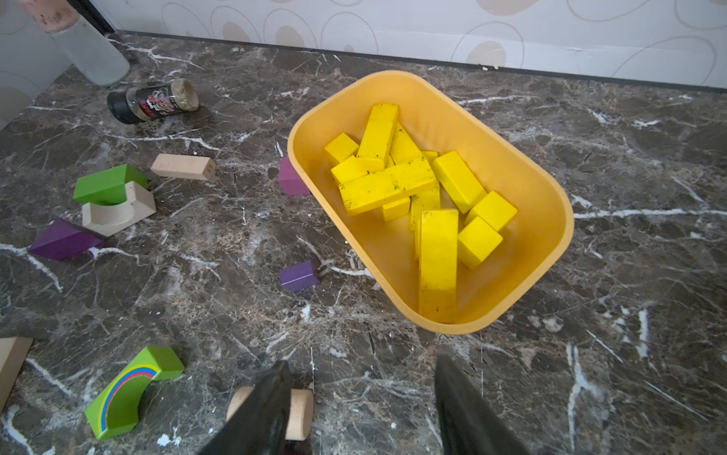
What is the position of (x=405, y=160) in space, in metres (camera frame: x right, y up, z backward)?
(0.047, 0.064, -0.271)

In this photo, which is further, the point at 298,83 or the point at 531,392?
the point at 298,83

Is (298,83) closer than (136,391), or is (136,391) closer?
(136,391)

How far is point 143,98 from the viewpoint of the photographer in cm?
35.2

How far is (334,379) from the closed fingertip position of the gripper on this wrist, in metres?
0.148

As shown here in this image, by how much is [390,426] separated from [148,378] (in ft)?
0.695

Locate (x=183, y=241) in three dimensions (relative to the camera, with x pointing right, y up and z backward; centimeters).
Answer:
(-20.5, -1.7, -29.2)

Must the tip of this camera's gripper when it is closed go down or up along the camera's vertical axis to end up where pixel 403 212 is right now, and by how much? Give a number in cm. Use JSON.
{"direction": "up", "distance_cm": 6.3}

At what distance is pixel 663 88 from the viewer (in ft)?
1.061

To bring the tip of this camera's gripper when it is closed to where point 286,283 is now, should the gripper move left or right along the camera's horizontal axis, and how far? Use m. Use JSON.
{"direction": "left", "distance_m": 0.069}

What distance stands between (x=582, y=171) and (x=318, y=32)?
17.14 inches

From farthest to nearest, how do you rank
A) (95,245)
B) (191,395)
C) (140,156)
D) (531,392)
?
(140,156), (95,245), (191,395), (531,392)

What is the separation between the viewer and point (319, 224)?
0.939 feet

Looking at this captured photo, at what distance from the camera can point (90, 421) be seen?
199mm

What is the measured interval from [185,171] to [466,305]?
351 mm

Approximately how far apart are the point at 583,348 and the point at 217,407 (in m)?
0.316

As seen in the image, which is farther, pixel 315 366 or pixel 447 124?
pixel 447 124

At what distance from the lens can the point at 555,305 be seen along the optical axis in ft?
0.754

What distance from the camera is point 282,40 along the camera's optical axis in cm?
46.2

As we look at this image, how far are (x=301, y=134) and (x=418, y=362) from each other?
0.760ft

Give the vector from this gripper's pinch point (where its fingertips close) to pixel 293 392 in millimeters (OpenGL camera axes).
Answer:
(-54, -72, -105)

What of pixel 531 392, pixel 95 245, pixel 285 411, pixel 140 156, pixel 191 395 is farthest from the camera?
pixel 140 156

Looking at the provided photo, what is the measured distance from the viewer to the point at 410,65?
384mm

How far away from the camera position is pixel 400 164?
9.91 inches

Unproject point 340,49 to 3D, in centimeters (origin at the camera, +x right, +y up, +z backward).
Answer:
(-3.6, 28.6, -44.6)

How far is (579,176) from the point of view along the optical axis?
282 mm

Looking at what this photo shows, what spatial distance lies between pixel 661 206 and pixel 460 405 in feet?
1.123
